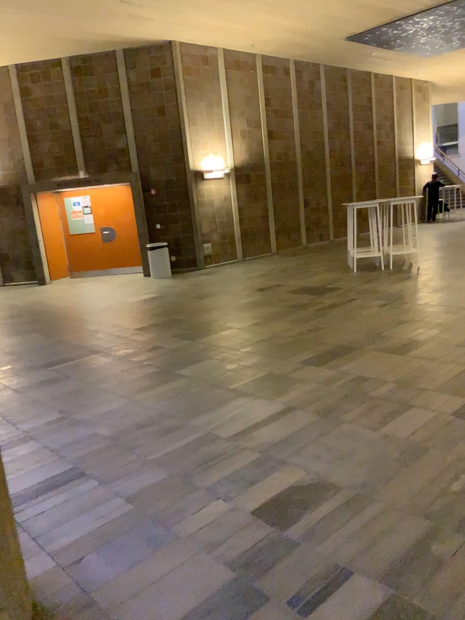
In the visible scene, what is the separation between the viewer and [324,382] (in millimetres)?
3930

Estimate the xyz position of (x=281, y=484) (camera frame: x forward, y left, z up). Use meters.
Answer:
(2.59, -0.25, -0.91)

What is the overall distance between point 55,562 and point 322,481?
4.19 ft

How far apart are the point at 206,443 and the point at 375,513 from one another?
116cm

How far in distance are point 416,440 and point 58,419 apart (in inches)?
95.7

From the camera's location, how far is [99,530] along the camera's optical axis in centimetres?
235

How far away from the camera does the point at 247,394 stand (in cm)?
386

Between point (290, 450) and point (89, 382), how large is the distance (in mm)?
2169

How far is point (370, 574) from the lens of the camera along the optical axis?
1.93 m

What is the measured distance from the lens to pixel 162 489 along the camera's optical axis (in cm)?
265

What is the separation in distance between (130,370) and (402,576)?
3.19 metres

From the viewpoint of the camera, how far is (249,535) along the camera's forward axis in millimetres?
2223

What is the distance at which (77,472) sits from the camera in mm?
2918

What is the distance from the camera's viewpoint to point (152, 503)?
2527 mm

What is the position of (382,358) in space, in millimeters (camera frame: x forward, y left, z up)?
(4312, -1267, -463)

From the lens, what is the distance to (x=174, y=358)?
4.91m

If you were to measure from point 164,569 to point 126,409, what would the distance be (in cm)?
182

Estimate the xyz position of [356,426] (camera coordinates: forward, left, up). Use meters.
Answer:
(3.15, -0.76, -0.75)
